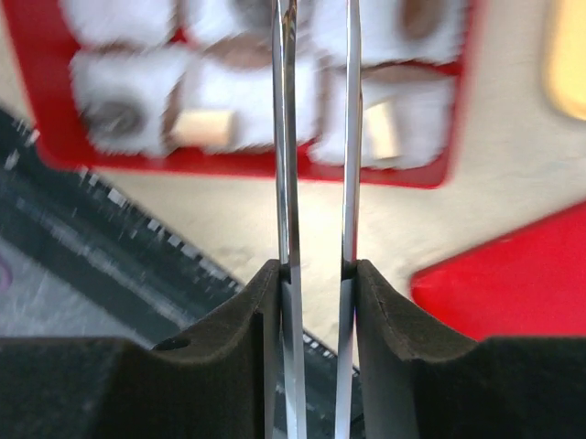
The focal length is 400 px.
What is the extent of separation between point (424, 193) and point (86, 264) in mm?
290

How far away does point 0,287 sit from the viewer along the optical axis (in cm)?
38.5

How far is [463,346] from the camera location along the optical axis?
6.9cm

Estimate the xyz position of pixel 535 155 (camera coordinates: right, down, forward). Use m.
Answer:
(0.164, -0.044, 0.257)

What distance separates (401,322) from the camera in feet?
0.278

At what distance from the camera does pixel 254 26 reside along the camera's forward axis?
247 millimetres

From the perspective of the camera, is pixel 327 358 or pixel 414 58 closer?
pixel 414 58

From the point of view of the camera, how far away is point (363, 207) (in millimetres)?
297

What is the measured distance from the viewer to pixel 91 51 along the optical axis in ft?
0.880

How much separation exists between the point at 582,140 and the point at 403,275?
157mm

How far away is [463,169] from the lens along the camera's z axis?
0.889 ft

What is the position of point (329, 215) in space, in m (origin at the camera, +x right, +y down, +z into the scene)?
(0.028, -0.003, 0.305)

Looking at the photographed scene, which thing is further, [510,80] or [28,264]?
[28,264]

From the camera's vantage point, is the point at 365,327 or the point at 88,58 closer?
the point at 365,327

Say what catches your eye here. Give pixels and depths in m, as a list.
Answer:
- blurred box (156, 163): 0.272 m

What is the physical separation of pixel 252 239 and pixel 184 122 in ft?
0.340

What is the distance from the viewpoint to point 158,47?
260 millimetres
